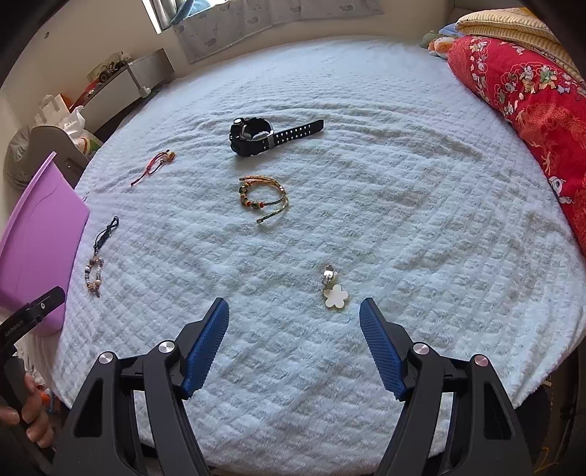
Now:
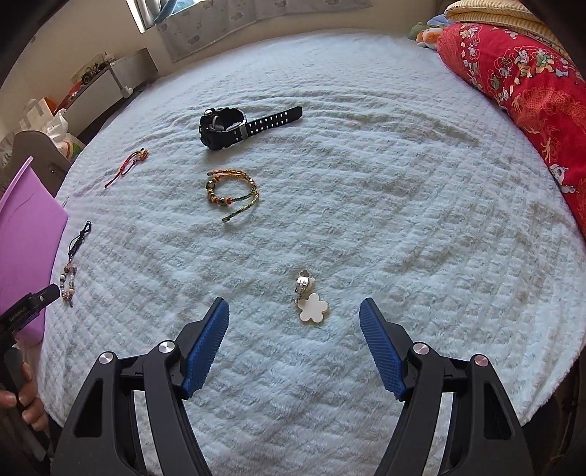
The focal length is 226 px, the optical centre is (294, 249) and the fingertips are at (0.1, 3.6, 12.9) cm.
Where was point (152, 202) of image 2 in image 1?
[185, 201]
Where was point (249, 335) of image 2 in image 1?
[282, 318]
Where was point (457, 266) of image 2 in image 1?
[455, 266]
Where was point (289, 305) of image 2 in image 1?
[316, 294]
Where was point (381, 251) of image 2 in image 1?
[392, 252]
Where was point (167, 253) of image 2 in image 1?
[204, 248]
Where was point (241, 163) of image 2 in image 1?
[270, 170]
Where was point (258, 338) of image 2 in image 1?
[290, 321]
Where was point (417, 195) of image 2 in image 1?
[423, 205]
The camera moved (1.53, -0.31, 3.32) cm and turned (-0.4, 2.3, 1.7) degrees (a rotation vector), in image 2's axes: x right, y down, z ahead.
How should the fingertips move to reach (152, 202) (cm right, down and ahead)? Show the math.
Match in image 1: (185, 201)
Lens distortion: too large to triangulate
Depth by eye ≈ 23.5 cm
Right of the camera ≈ -17.5 cm
Down from the camera ≈ -5.9 cm
From the fingertips = (right, down, depth) - fingertips = (-17.5, -5.9, 23.5) - (0.1, 3.6, 12.9) = (-17.6, -9.5, 10.6) cm
If I closed now, would that point be between the fingertips? no
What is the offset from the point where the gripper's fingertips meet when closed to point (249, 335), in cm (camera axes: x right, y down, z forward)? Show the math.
Match in image 1: (282, 318)
Lens distortion: too large to triangulate
Depth by eye ≈ 14.3 cm
Right of the camera ≈ -3.0 cm
Down from the camera ≈ 5.8 cm
From the fingertips = (right, down, depth) - fingertips = (-3.0, 5.8, 14.3) - (0.1, 3.6, 12.9) = (-3.1, 2.2, 1.4) cm
If I closed now, would that point be between the fingertips? no
